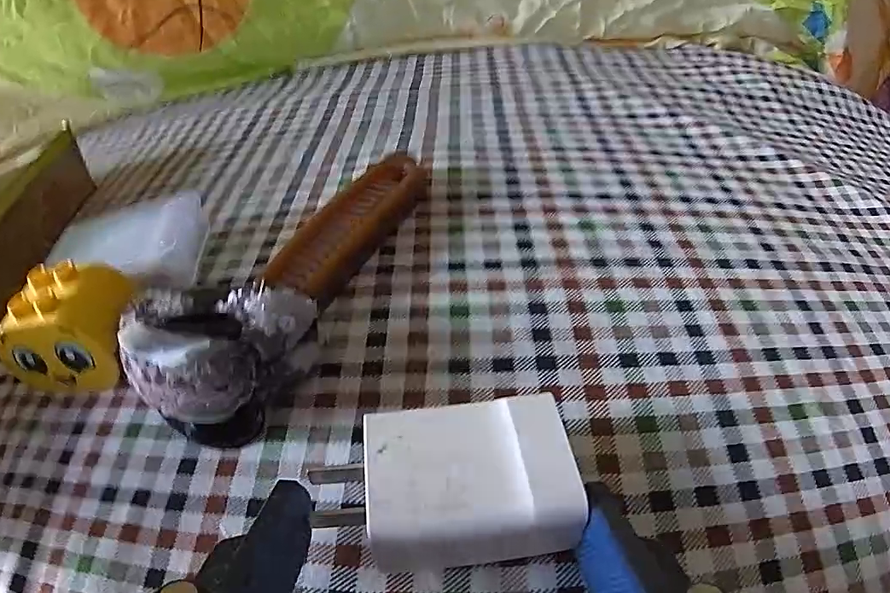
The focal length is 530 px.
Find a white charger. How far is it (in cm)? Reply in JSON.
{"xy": [473, 481], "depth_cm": 10.7}
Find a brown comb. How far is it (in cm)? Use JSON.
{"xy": [354, 223], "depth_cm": 19.5}
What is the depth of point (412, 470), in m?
0.110
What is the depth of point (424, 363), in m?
0.165
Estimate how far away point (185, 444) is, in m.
0.150
